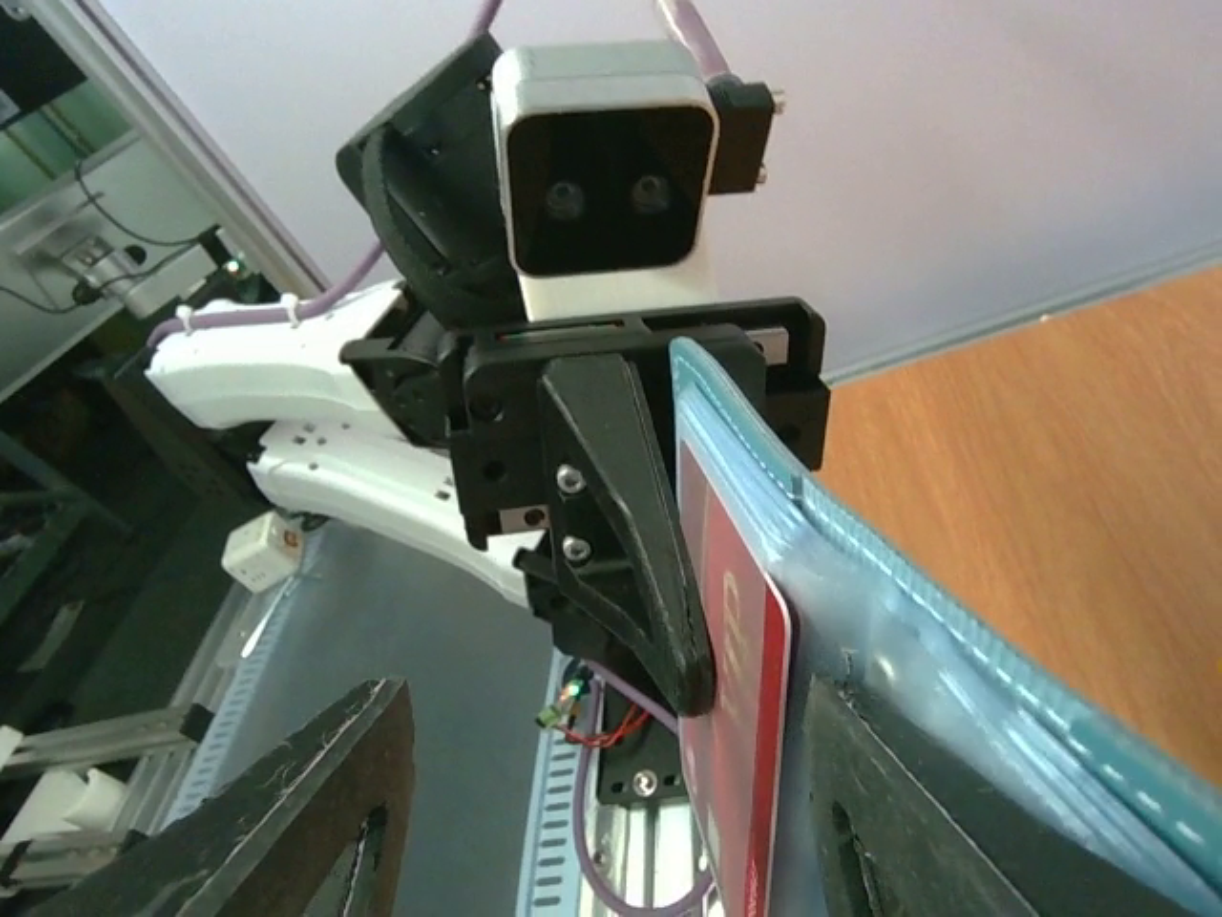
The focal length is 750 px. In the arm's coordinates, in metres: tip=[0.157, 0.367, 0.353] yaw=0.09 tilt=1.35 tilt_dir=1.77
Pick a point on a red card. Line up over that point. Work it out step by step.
Red card: at (732, 744)
Going straight down, the gripper lands at: (730, 859)
Error right in the picture ≈ 0.006 m
Error up in the picture ≈ 0.012 m
Picture right, in the arm's axes = (cos(yaw), sin(yaw)) = (cos(0.09), sin(0.09)) = (0.996, 0.090)
Picture up, in the arm's axes = (-sin(yaw), cos(yaw)) = (-0.090, 0.996)
Move = error right × picture right + error up × picture up = 0.006 × (0.996, 0.090) + 0.012 × (-0.090, 0.996) = (0.005, 0.012) m
Target = tip + move = (0.157, 0.367) + (0.005, 0.012) = (0.162, 0.379) m
Distance to move = √(0.005² + 0.012²) = 0.013 m
Lined up before the move (within 0.02 m)? 0.013 < 0.02, so yes
